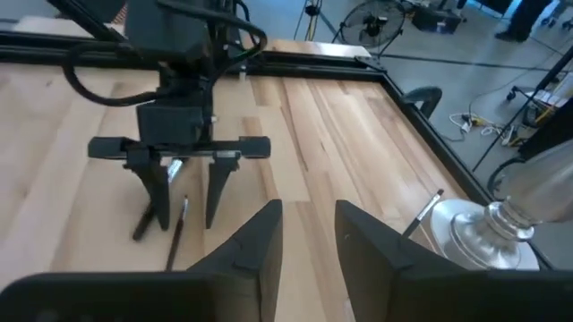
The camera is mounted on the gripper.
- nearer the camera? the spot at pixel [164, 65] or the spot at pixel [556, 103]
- The spot at pixel [164, 65], by the look of it.
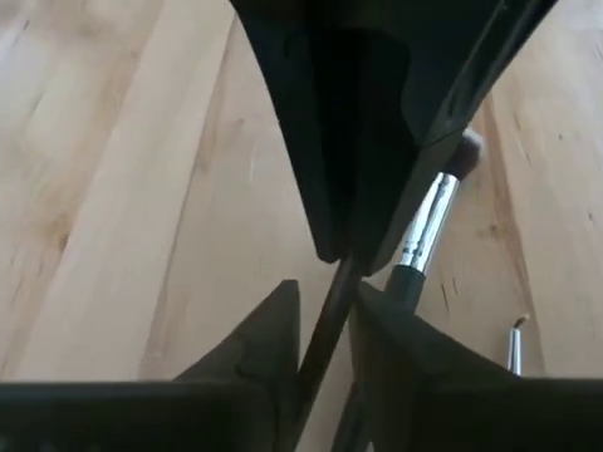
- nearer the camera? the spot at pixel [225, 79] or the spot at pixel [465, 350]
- The spot at pixel [465, 350], by the look of it.
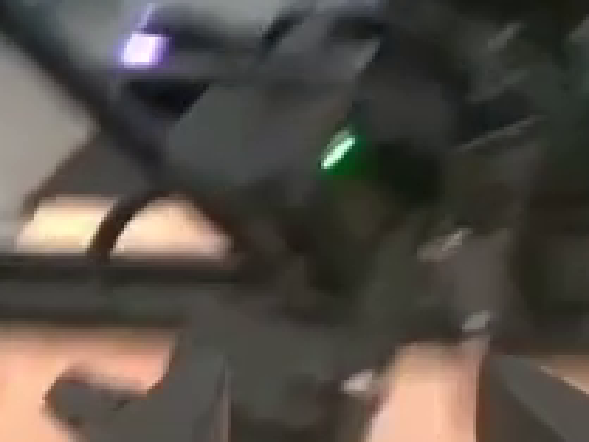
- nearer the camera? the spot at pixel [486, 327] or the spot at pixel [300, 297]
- The spot at pixel [300, 297], by the look of it.
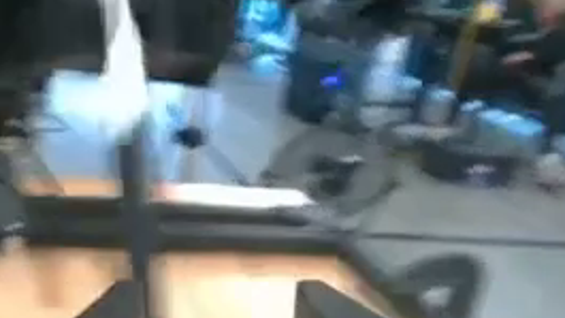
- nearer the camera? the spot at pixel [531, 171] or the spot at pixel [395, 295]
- The spot at pixel [395, 295], by the look of it.
